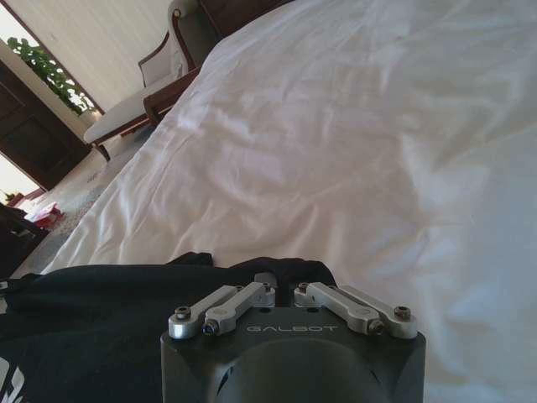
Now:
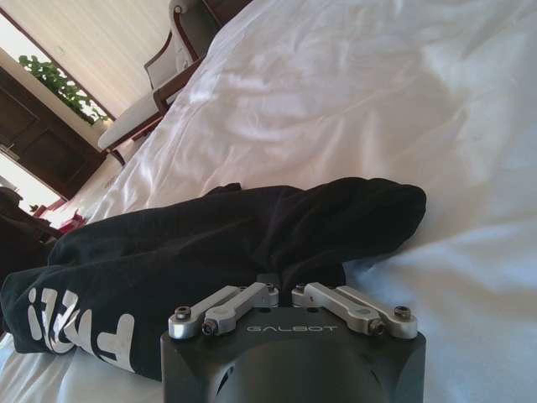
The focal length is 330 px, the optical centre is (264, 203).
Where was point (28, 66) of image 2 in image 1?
[18, 49]
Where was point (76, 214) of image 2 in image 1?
[55, 208]
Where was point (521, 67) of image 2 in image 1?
[481, 202]
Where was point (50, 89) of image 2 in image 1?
[39, 75]
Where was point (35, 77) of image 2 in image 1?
[24, 61]
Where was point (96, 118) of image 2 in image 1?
[84, 109]
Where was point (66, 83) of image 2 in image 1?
[56, 70]
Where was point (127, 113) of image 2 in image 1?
[116, 109]
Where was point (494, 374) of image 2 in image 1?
out of view
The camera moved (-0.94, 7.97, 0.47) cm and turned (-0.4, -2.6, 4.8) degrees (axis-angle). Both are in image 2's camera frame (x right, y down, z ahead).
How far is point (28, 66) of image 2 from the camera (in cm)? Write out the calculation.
Match in image 1: (18, 49)
Lens distortion: small
With the camera's turn undone = (18, 49) rotated by (0.4, 2.6, -4.8) degrees = (28, 71)
Shift in y = 71 - 66 = 5 px, too small to triangulate
Depth: about 443.6 cm
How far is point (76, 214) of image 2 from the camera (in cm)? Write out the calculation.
Match in image 1: (55, 208)
Lens distortion: small
With the camera's turn undone = (55, 208) rotated by (0.4, 2.6, -4.8) degrees = (76, 222)
Shift in y = 222 - 214 = 8 px, too small to triangulate
Depth: about 331.7 cm
